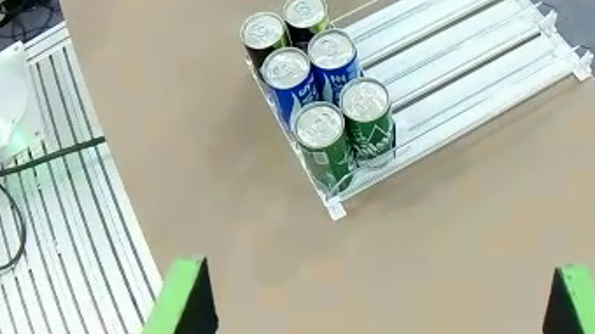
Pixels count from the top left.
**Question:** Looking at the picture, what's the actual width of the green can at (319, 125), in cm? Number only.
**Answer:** 4.8

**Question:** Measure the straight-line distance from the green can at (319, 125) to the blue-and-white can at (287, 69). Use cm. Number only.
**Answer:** 7.5

